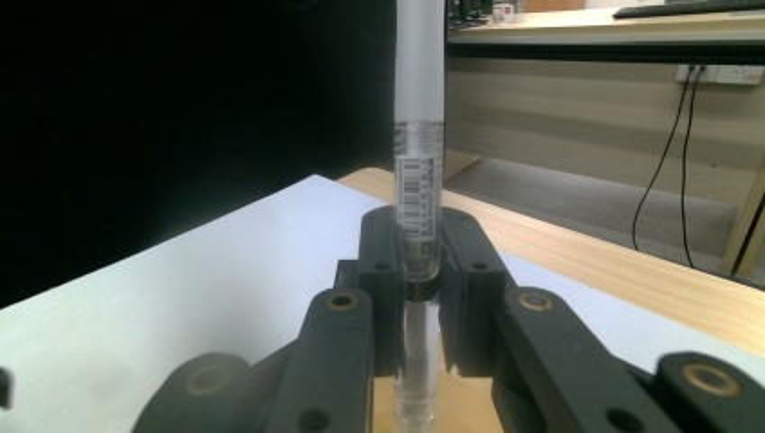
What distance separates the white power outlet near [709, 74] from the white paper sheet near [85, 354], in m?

1.400 metres

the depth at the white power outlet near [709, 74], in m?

1.026 metres

